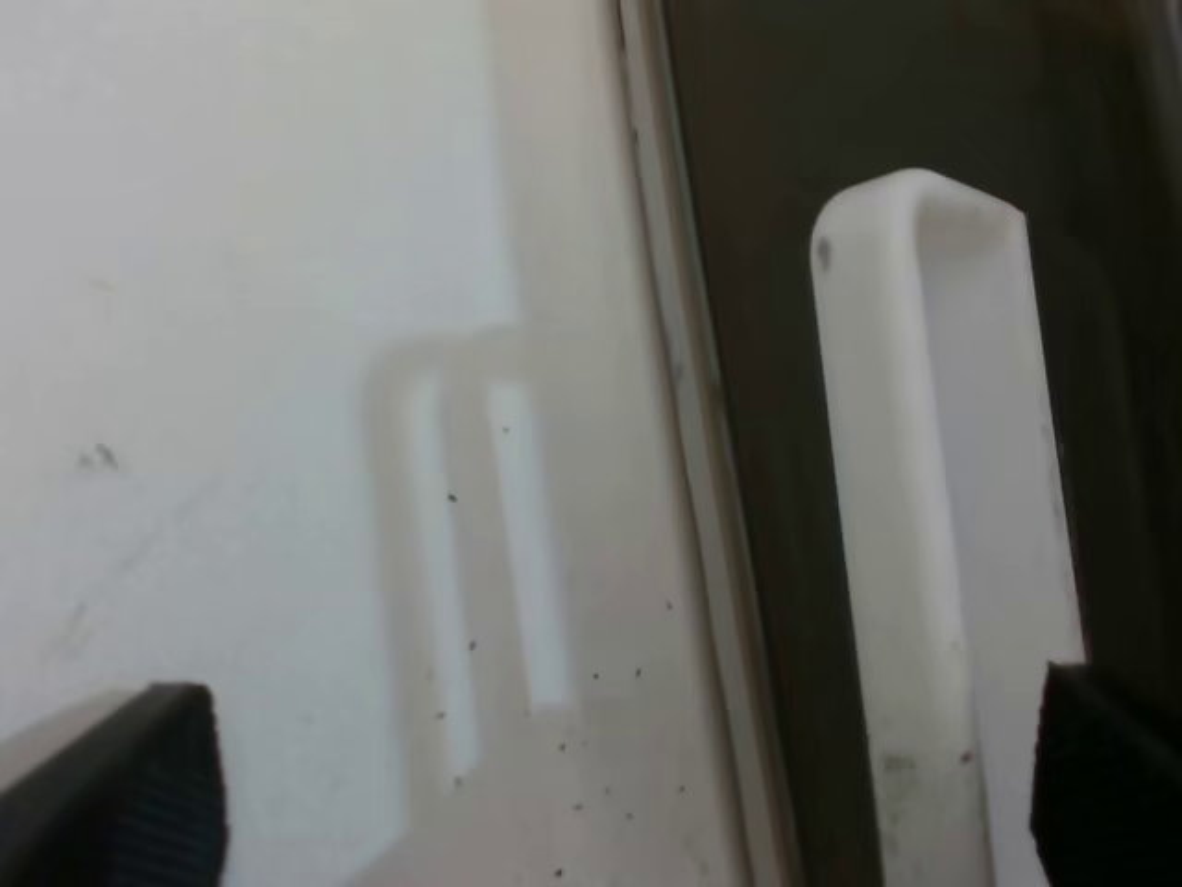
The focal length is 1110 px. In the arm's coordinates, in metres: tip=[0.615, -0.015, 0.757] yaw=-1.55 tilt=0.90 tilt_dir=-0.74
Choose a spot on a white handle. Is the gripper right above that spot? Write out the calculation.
White handle: at (931, 481)
Where the gripper would land: (438, 728)
Offset right in the image ≈ 0.023 m
Offset up in the image ≈ 0.027 m
Image right, in the arm's axes = (cos(yaw), sin(yaw)) = (cos(-1.55), sin(-1.55)) = (0.021, -1.000)
Image up, in the arm's axes = (-sin(yaw), cos(yaw)) = (1.000, 0.021)
Move = offset right × image right + offset up × image up = 0.023 × (0.021, -1.000) + 0.027 × (1.000, 0.021) = (0.027, -0.022) m
Target = tip + move = (0.615, -0.015) + (0.027, -0.022) = (0.642, -0.037) m
Distance to move = √(0.027² + (-0.022)²) = 0.035 m
Lined up (within 0.02 m)? 0.035 ≥ 0.02, so no
